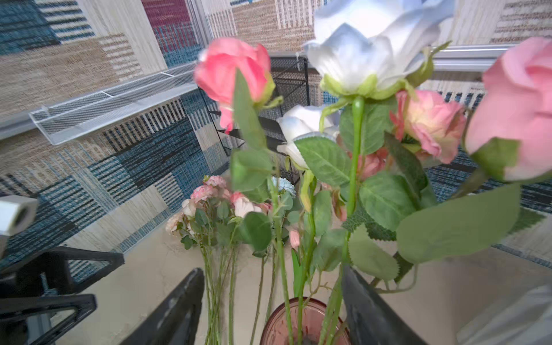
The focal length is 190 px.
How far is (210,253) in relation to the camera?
1.790 feet

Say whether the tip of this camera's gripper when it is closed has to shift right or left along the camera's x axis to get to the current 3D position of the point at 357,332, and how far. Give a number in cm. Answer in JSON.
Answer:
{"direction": "right", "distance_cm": 3.5}

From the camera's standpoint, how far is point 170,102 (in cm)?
65.2

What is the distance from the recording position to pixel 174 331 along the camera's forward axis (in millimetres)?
70

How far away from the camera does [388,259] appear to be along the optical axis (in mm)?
132

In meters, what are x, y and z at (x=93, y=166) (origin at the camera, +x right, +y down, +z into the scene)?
(-0.503, -0.011, 0.541)

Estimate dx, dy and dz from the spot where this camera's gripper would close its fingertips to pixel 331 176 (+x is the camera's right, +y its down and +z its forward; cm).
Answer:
(4.8, -4.6, 6.7)

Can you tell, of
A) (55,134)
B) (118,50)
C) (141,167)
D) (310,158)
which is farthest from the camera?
(141,167)

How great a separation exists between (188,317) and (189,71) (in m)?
0.694

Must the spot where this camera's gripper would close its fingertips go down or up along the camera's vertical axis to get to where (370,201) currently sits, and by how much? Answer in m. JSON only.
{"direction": "up", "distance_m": 0.029}

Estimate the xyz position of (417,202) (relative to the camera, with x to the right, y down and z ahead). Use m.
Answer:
(0.098, 0.020, 0.131)

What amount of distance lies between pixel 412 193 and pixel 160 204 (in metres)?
0.788

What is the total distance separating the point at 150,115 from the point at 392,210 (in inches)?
27.62

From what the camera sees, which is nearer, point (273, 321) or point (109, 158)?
point (273, 321)

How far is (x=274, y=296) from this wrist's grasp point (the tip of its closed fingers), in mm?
408

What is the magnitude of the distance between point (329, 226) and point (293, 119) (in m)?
0.100

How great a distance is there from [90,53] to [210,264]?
58.1 centimetres

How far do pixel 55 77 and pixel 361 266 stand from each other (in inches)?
27.29

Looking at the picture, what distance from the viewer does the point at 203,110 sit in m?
0.753

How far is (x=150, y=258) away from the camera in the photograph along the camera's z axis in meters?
0.572

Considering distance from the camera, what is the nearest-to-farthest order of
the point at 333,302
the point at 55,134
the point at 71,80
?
the point at 333,302
the point at 55,134
the point at 71,80

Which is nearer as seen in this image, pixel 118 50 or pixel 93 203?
pixel 118 50

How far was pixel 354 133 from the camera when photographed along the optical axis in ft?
0.477

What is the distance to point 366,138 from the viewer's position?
5.67 inches

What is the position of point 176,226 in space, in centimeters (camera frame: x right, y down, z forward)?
(-28.9, 15.5, 58.3)

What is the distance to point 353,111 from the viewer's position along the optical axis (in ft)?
0.457

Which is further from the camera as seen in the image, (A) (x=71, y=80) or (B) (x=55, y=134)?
(A) (x=71, y=80)
